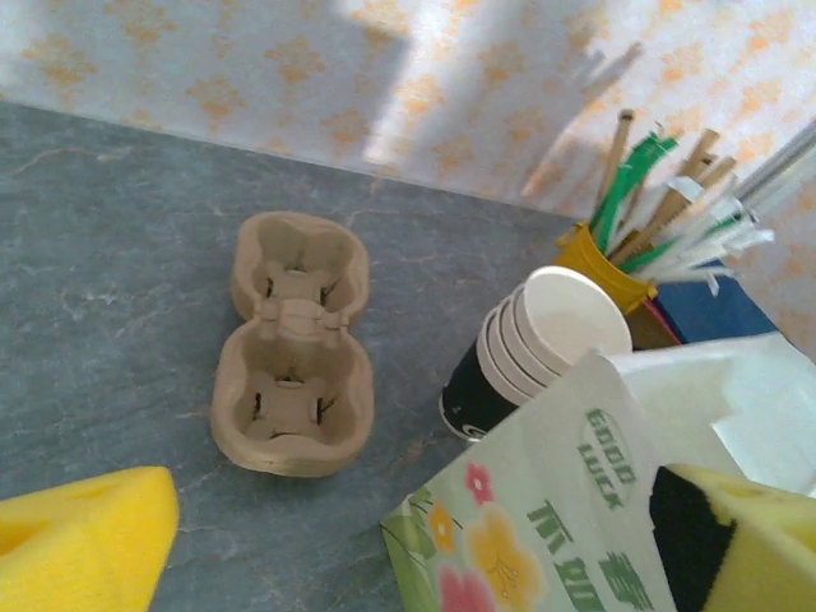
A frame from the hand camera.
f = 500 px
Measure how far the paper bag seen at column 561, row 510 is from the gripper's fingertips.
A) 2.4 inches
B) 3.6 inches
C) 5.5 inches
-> C
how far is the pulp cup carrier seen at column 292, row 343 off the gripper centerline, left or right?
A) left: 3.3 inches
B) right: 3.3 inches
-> A
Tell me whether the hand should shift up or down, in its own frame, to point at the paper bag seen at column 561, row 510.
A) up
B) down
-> B
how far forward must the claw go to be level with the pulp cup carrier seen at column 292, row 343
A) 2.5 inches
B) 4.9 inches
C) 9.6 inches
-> C
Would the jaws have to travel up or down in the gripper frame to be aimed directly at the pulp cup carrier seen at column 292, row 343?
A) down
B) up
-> A
